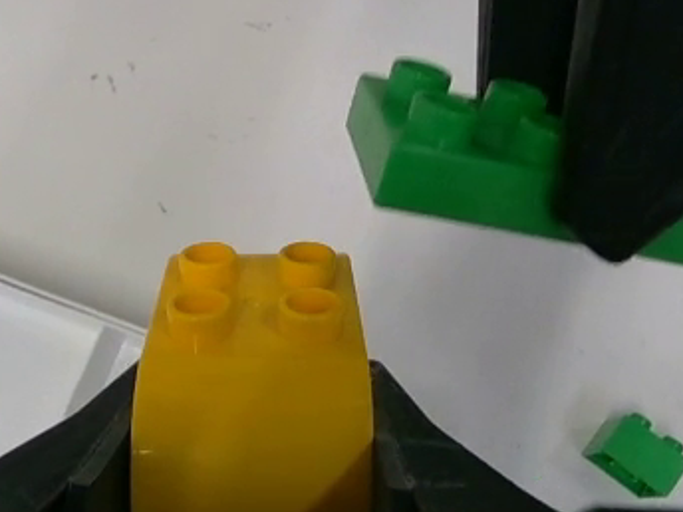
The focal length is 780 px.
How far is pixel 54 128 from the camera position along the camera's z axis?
1.365ft

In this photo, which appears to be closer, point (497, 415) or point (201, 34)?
point (497, 415)

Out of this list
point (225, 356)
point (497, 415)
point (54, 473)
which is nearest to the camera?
point (54, 473)

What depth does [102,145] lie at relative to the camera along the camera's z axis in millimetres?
412

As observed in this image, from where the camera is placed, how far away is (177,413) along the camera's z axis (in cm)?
10.2

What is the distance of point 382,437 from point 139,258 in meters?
0.308

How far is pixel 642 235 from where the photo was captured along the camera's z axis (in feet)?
0.347

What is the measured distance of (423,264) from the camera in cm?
38.8

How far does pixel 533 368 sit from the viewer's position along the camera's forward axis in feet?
1.220

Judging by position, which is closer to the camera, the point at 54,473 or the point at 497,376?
the point at 54,473

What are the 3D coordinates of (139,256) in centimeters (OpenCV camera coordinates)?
(-10.2, 0.1, 39.1)

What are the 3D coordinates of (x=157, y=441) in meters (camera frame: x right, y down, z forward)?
(-0.024, 0.024, 0.100)

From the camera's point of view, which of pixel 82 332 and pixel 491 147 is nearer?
pixel 491 147

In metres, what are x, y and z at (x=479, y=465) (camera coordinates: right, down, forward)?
(0.017, 0.025, 0.094)

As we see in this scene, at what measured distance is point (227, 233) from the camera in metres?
0.395

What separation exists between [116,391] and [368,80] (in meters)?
0.064

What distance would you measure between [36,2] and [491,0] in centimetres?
38.6

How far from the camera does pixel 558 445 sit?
0.360 meters

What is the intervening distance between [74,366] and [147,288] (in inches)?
2.05

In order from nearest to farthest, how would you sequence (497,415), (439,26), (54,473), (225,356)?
(54,473) < (225,356) < (497,415) < (439,26)

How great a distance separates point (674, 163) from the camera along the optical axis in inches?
3.98

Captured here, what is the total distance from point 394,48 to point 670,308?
19.3 centimetres
